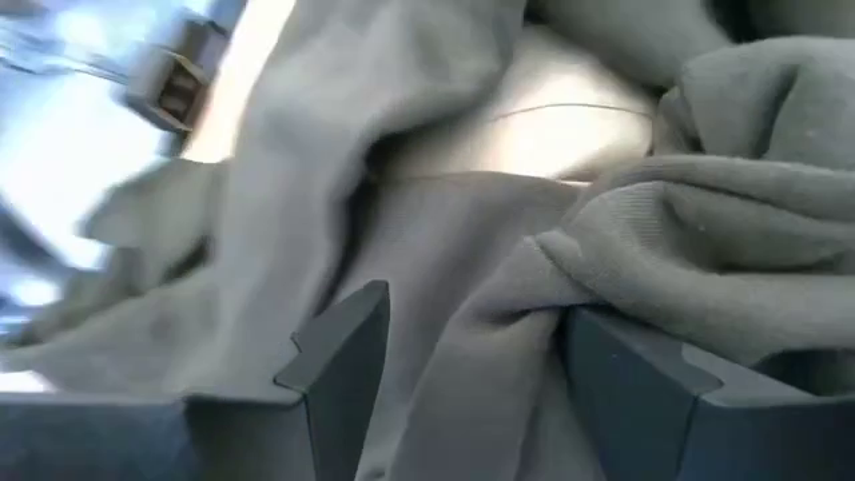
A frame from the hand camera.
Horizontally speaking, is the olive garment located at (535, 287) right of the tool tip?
yes
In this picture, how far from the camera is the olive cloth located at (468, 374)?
approximately 3.6 inches
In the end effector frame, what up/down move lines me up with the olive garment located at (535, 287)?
up by 0.6 inches
